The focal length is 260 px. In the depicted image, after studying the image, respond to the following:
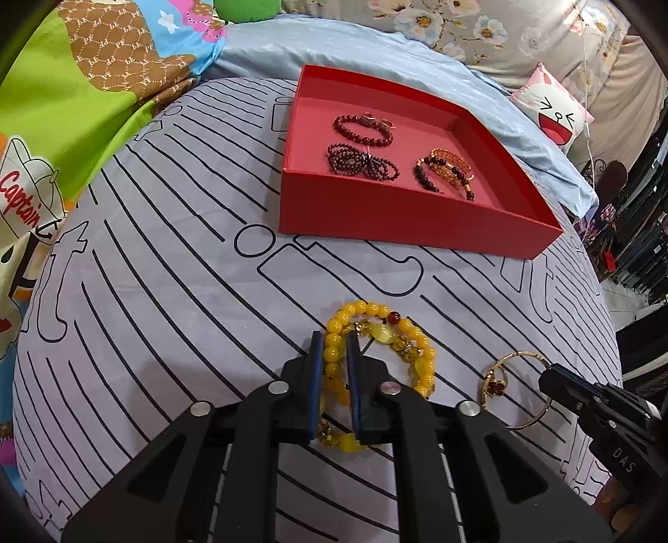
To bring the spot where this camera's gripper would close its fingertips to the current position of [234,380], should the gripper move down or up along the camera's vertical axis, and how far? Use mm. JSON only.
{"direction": "down", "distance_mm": 18}

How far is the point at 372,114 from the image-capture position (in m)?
0.282

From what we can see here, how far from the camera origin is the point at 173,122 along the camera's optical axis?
0.204 m

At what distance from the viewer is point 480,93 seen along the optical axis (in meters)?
0.537

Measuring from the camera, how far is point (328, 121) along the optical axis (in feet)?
0.806

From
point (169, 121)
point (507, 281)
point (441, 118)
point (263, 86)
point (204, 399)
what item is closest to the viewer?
point (204, 399)

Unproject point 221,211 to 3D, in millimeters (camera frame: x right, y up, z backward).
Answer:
(-75, 40, -157)

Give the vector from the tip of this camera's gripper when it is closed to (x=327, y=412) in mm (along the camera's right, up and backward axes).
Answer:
(-3, -34, 19)

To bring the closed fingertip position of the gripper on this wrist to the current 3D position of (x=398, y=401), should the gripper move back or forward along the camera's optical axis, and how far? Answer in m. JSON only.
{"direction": "back", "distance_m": 0.060}

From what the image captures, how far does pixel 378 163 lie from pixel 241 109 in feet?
0.569

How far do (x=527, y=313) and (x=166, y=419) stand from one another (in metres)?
0.261

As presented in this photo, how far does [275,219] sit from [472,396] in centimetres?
17.0

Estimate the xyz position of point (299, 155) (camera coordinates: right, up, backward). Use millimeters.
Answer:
(-29, 98, -201)

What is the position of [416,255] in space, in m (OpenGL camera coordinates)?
(0.056, 0.011, -0.170)

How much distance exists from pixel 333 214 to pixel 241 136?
0.143 m

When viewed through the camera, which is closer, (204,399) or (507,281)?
(204,399)

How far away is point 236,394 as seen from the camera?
0.106 meters

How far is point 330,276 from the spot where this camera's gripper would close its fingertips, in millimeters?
37

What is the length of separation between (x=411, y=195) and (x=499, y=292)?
0.116 metres

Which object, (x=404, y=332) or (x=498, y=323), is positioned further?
(x=498, y=323)

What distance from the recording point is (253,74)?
0.350 metres

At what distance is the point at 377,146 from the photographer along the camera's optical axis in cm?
23.7

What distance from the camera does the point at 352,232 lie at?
0.157 meters

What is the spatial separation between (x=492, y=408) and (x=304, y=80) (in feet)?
1.226

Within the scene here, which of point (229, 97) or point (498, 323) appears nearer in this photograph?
point (498, 323)

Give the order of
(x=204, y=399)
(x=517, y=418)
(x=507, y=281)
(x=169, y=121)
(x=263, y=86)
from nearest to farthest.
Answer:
(x=204, y=399)
(x=517, y=418)
(x=507, y=281)
(x=169, y=121)
(x=263, y=86)

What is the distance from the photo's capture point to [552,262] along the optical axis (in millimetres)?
218
